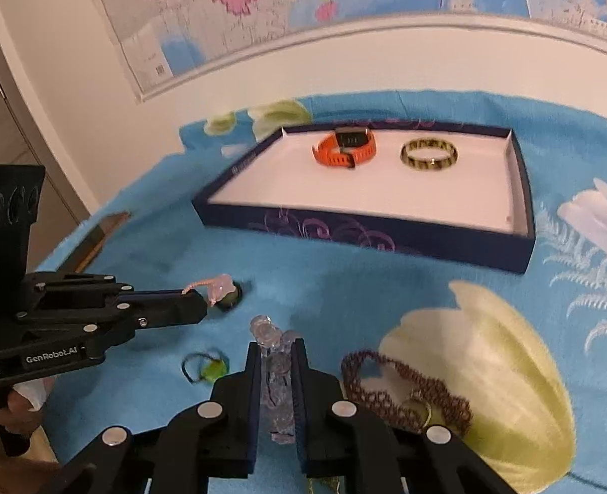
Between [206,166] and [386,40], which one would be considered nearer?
[386,40]

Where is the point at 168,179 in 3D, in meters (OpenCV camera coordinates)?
(-0.218, -0.114, 0.462)

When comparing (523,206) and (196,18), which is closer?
(523,206)

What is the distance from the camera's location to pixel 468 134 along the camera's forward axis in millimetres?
287

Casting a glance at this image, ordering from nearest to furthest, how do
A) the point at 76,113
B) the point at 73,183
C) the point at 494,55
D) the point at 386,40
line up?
the point at 494,55 → the point at 386,40 → the point at 76,113 → the point at 73,183

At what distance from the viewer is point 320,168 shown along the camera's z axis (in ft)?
1.098

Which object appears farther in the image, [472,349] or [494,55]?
[494,55]

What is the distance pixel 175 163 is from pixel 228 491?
53.7 cm

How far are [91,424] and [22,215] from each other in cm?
15.0

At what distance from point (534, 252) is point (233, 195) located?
11.44 inches

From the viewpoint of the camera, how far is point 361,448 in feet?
0.199

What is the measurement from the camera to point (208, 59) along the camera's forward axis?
0.477m

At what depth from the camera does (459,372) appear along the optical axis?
0.133 meters

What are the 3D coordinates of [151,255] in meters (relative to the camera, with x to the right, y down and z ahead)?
(-0.159, 0.007, 0.297)

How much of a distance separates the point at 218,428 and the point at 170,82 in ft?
2.227

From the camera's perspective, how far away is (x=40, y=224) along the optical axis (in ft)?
3.081

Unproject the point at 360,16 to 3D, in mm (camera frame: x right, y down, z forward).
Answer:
(86, -316, 330)

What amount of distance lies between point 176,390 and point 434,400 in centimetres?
15.0

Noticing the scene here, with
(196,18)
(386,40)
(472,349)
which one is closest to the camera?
(472,349)

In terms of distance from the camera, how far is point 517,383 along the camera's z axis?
116mm

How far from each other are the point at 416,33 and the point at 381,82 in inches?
3.70

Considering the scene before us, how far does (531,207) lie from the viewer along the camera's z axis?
164 mm

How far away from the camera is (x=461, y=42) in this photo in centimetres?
29.4
